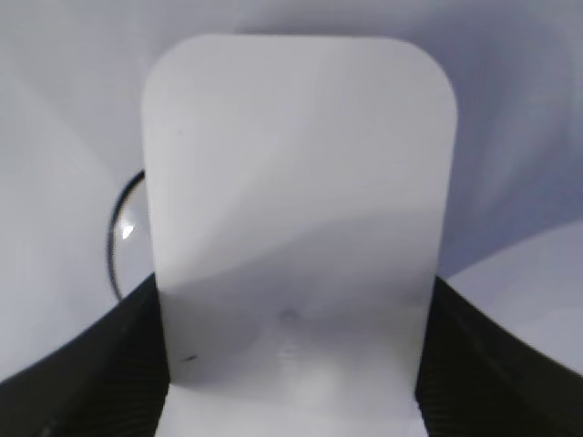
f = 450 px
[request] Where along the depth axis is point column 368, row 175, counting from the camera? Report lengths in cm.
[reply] 9.2 cm
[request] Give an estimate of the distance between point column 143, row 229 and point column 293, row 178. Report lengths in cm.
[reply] 6.6 cm
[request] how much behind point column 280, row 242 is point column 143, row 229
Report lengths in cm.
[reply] 4.0 cm
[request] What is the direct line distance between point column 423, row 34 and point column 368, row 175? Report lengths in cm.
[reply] 4.0 cm
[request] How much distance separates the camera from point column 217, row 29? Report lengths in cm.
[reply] 11.1 cm
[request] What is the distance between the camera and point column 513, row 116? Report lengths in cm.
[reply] 11.3 cm
